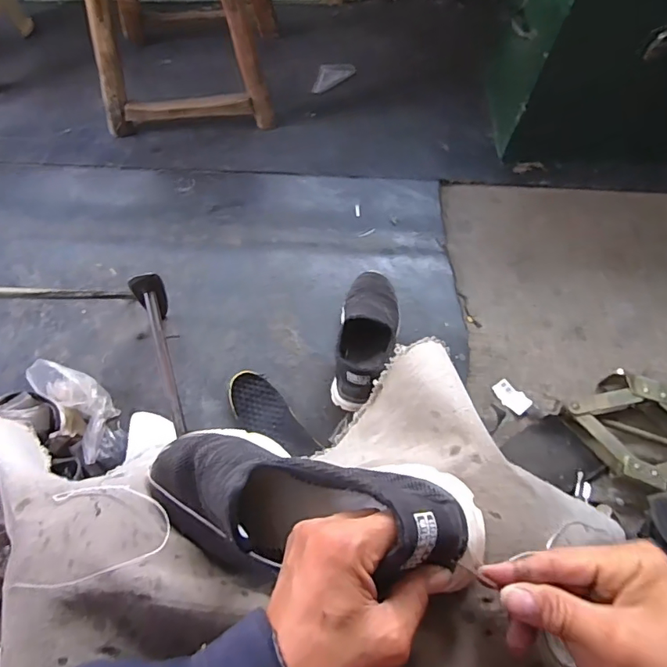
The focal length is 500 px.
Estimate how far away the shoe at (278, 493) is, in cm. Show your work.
Edge pixels: (151, 491), (484, 550)
Real size across the view: about 24.3 cm
Apparent size = sqrt((484 - 151)^2 + (550 - 491)^2) = 338 px
Distance from the camera = focal length * real size / apparent size = 500 * 24.3 / 338 = 35.9 cm
